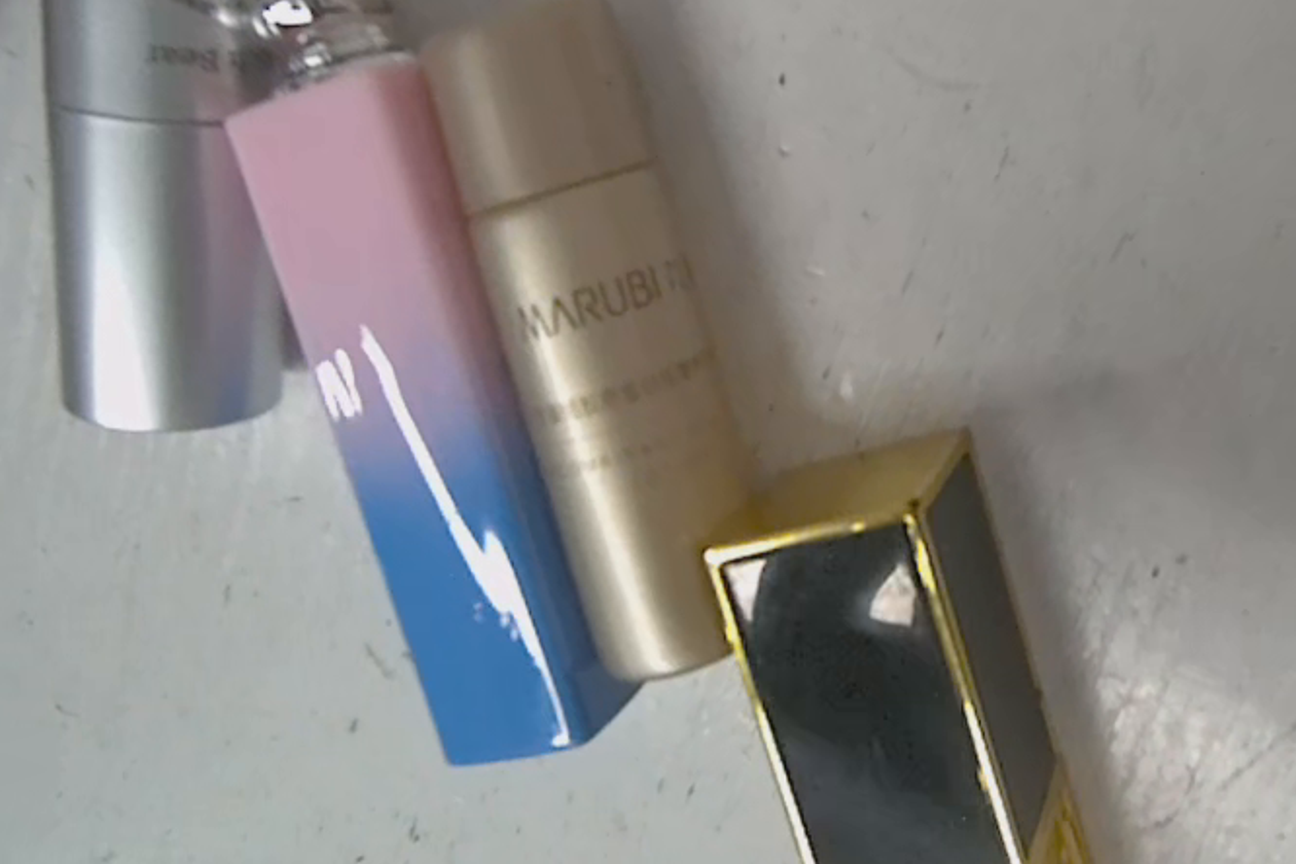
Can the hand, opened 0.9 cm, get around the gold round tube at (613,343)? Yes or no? No.
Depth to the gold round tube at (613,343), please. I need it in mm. ~133 mm.
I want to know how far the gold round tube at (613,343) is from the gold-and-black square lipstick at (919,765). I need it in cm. ~5.0 cm.
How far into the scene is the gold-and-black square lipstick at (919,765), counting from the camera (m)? ~0.128 m.
